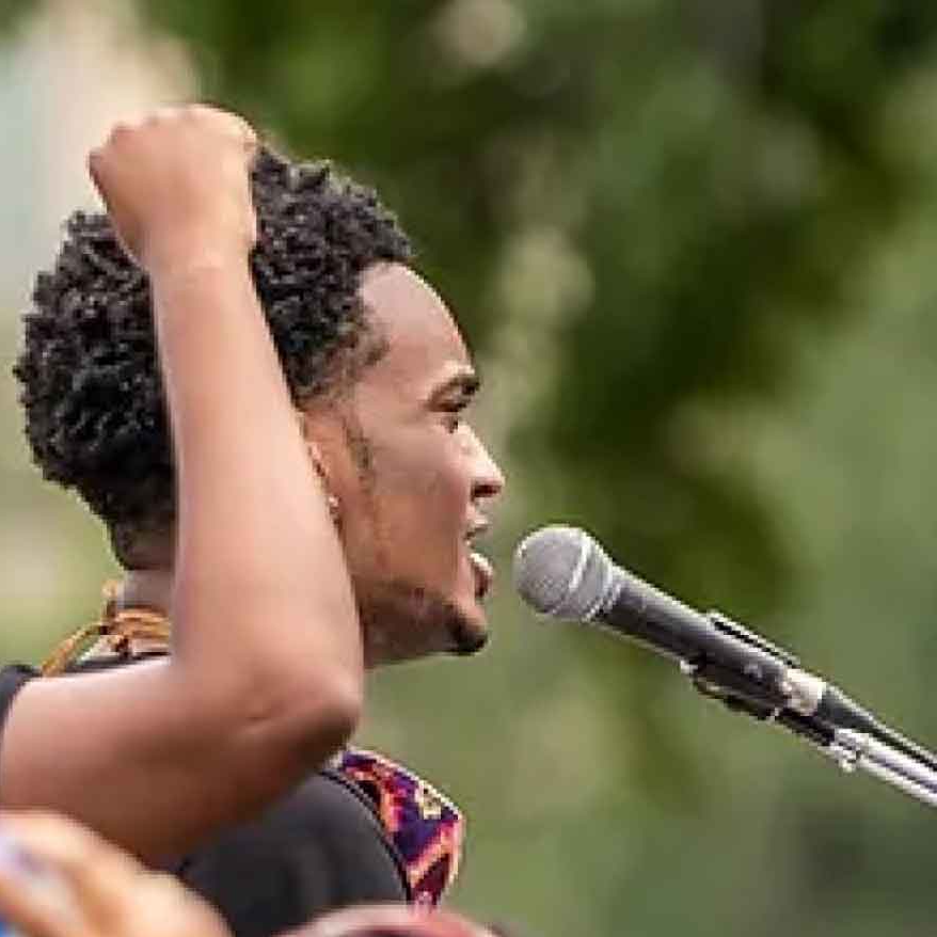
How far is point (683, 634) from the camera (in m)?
6.473
